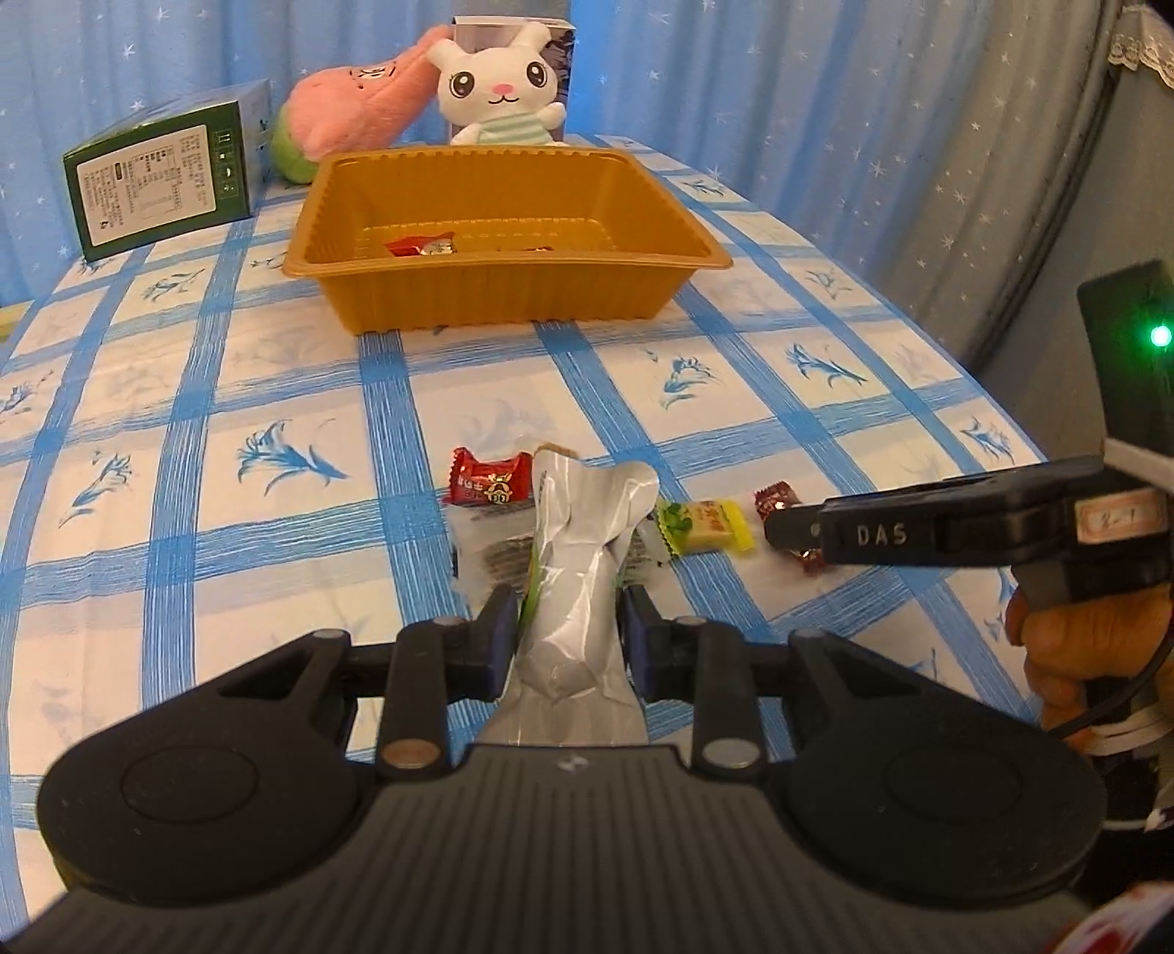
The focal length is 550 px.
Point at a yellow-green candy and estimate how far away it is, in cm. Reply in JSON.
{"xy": [704, 525], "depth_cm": 24.4}
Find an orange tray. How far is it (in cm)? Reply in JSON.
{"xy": [505, 294], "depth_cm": 32.5}
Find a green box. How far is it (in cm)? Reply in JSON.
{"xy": [164, 188], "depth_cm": 37.5}
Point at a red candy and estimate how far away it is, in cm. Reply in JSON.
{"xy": [487, 481], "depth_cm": 23.7}
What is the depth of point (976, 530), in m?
0.119
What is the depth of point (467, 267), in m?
0.294
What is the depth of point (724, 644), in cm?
9.1
